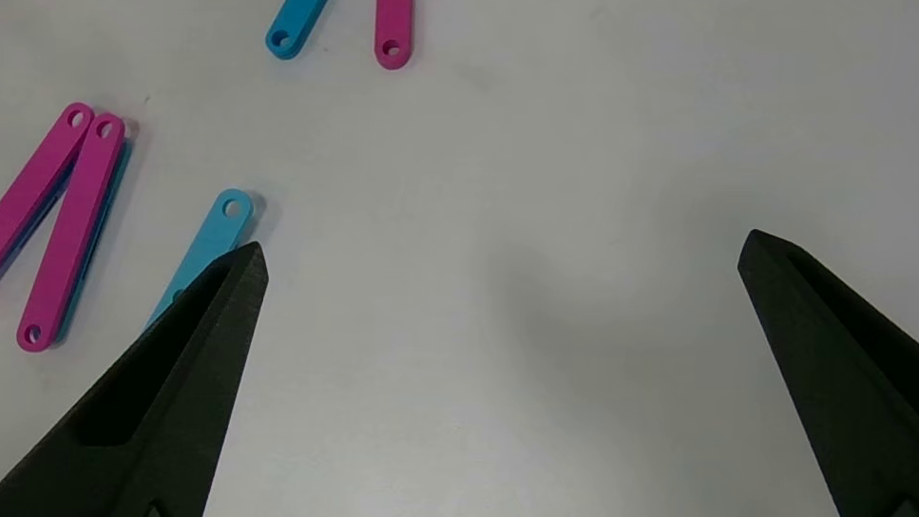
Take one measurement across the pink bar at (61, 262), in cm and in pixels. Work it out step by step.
Real span ≈ 12.7 cm
Edges: (31, 350), (113, 116)
Span in pixels = √((113 − 31)² + (350 − 116)²) = 248 px
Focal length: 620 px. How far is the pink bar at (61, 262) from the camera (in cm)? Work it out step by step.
Depth = focal length × real span / span in pixels = 620 × 12.7 / 248 = 31.8 cm
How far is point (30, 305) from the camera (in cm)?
31.2
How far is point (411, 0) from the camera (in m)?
0.317
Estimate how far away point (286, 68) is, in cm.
32.8
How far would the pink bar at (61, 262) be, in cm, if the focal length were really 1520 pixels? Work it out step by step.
Depth = focal length × real span / span in pixels = 1520 × 12.7 / 248 = 77.8 cm
